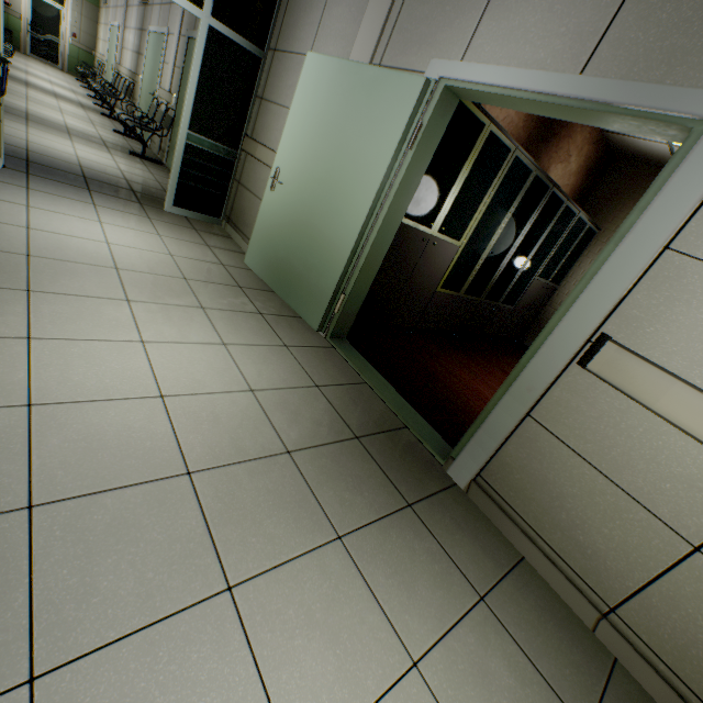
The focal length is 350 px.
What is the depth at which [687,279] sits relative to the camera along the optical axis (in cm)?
148

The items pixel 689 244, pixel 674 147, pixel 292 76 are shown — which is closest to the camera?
pixel 689 244

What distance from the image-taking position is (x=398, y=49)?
2.65 m

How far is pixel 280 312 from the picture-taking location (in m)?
3.28

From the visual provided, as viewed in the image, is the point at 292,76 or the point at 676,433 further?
the point at 292,76

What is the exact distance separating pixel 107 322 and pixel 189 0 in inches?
140

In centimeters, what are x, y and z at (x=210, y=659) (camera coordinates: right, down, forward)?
(-41, 90, 103)

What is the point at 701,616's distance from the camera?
144 cm

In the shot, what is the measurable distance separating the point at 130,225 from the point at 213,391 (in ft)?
8.45

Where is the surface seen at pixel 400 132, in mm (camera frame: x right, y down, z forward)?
(347, -1555, 2494)

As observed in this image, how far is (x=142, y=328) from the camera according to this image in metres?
2.20

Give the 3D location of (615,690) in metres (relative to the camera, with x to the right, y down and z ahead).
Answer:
(1.11, 1.43, 1.48)

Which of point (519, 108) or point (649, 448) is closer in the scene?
point (649, 448)

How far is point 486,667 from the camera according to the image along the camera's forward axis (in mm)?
1338

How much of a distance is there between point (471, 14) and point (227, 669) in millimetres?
3461

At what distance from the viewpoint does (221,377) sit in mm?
2127

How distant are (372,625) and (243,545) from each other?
0.56 meters

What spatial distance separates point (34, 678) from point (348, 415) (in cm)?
171

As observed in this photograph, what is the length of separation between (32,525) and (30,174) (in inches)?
160

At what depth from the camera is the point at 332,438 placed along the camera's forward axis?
2.08 metres

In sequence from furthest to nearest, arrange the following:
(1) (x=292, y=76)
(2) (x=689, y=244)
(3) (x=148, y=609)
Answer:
(1) (x=292, y=76) > (2) (x=689, y=244) > (3) (x=148, y=609)

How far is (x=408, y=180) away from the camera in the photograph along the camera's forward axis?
2650mm

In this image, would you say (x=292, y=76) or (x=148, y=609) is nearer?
(x=148, y=609)
